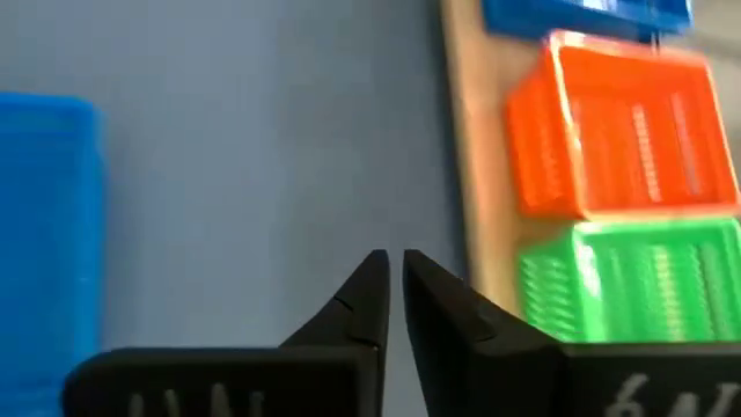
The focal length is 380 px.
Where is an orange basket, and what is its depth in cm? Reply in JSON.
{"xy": [618, 148], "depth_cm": 31.1}
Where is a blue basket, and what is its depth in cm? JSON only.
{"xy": [626, 19], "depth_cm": 27.0}
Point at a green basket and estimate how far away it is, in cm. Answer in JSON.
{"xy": [633, 282], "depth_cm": 29.1}
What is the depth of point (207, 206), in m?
0.244
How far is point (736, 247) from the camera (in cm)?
25.5
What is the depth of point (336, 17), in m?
0.301
